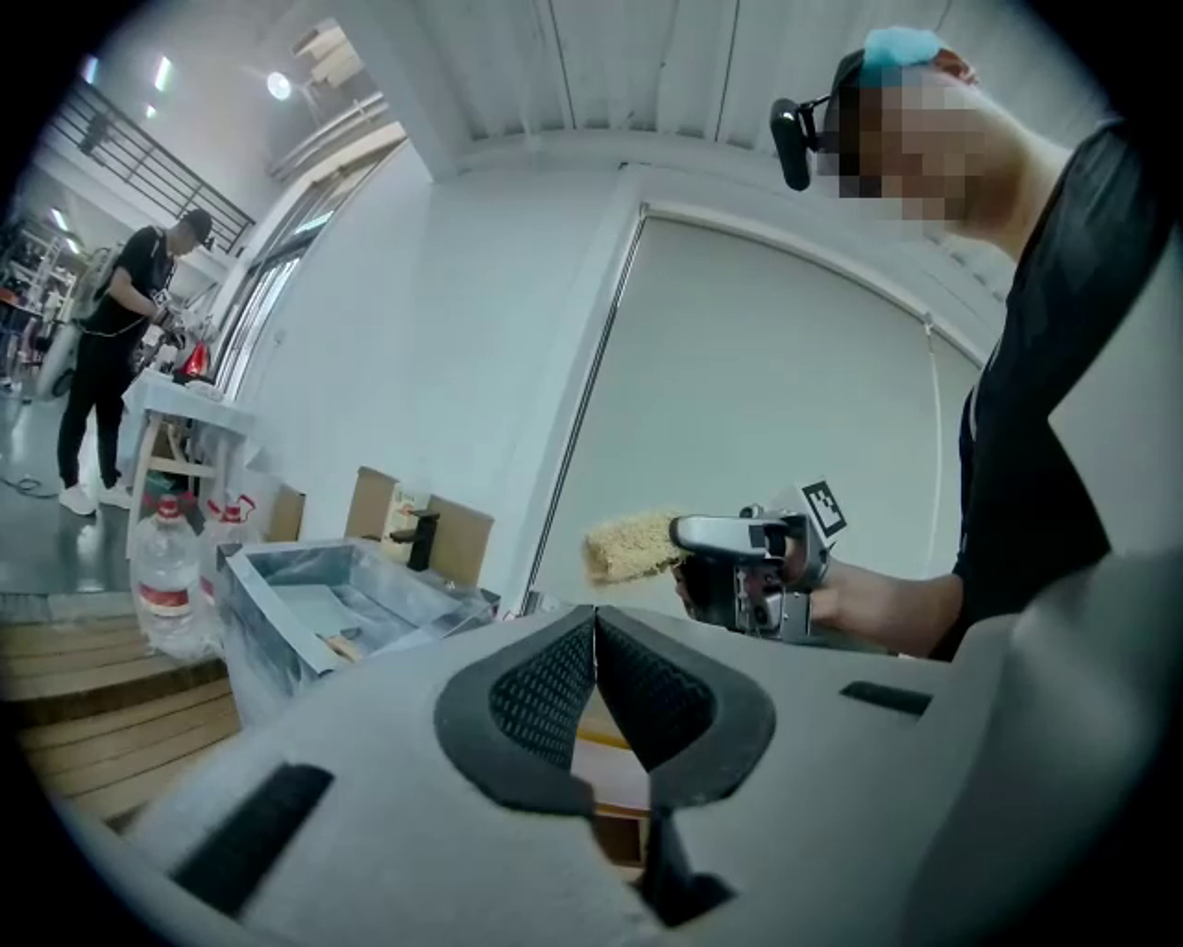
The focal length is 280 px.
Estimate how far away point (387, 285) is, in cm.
101.2
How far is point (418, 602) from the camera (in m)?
0.62
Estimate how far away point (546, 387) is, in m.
0.83
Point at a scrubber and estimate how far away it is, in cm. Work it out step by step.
Pixel: (631, 544)
Endpoints: (582, 558), (669, 540)
Size in the image = sqrt((669 - 582)^2 + (558 - 540)^2) = 89 px
True size ≈ 7.0 cm
Depth = focal length * true size / size in the image = 280 * 7.0 / 89 = 22.0 cm
